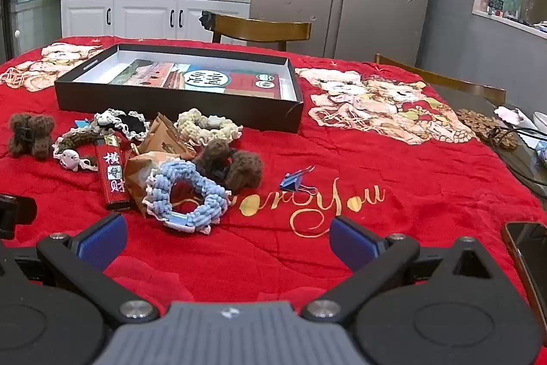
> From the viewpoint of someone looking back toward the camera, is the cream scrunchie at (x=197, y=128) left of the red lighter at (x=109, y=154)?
Yes
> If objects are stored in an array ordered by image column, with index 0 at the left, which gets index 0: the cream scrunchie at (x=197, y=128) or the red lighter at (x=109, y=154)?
The red lighter
